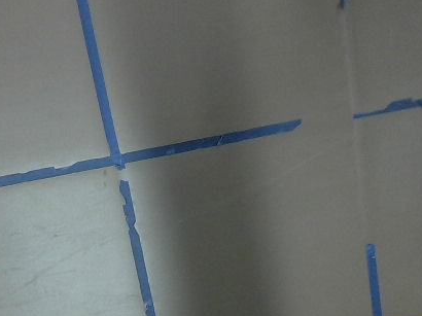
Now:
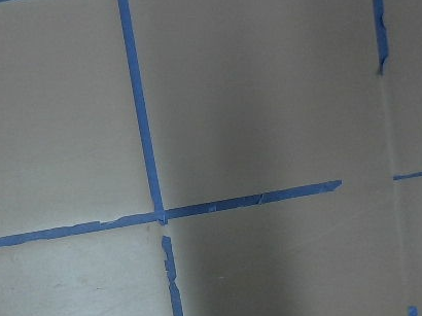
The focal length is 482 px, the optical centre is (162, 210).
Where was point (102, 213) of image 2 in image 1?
[56, 158]
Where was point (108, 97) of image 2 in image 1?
[57, 33]
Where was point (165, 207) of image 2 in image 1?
[121, 151]
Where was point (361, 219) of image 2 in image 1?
[321, 159]
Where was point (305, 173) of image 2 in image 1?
[264, 112]
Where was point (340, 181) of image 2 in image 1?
[299, 121]
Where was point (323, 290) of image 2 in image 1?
[283, 231]
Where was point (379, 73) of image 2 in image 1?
[340, 7]
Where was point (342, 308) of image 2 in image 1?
[301, 248]
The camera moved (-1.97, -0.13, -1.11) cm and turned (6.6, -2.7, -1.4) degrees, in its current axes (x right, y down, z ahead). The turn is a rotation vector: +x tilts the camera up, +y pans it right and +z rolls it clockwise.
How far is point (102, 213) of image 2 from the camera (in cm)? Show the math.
Match in image 1: (56, 158)
Lens distortion: small
With the camera's turn undone = (56, 158) rotated by (-6.6, 2.7, 1.4) degrees = (81, 212)
Disparity in x = 81 - 102 = -21 px
Pixels from centre = 81 - 162 = -81 px
Depth = (focal length * move right - pixels from centre * move ahead) / disparity = (482 * (-1.97) - (-81) * (-1.11)) / (-21) = (-949.54 - 89.91) / (-21) = -1039.45 / (-21) = 49.5 cm
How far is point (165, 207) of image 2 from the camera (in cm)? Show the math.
Match in image 1: (121, 151)
Lens distortion: small
With the camera's turn undone = (121, 151) rotated by (-6.6, 2.7, 1.4) degrees = (145, 206)
Disparity in x = 145 - 165 = -20 px
Pixels from centre = 145 - 162 = -17 px
Depth = (focal length * move right - pixels from centre * move ahead) / disparity = (482 * (-1.97) - (-17) * (-1.11)) / (-20) = (-949.54 - 18.87) / (-20) = -968.41 / (-20) = 48.4 cm
